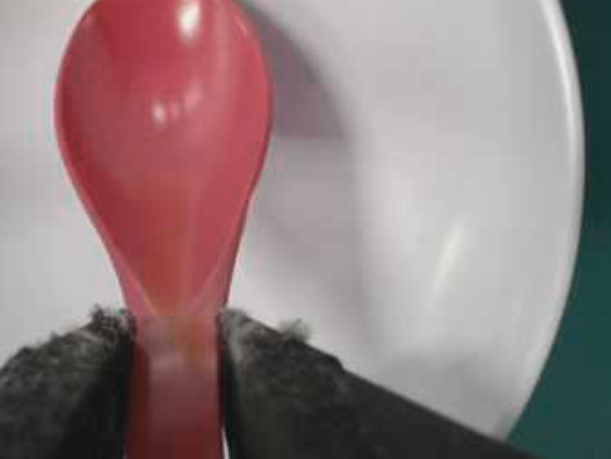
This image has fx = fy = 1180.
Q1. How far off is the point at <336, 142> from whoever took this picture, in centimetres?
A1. 22.8 cm

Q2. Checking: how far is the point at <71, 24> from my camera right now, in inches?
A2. 9.2 in

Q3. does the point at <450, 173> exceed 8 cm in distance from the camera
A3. Yes

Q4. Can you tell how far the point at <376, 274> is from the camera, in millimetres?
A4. 216 mm

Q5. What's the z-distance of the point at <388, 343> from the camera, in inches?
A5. 8.1 in

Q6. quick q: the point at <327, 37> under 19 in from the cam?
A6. Yes

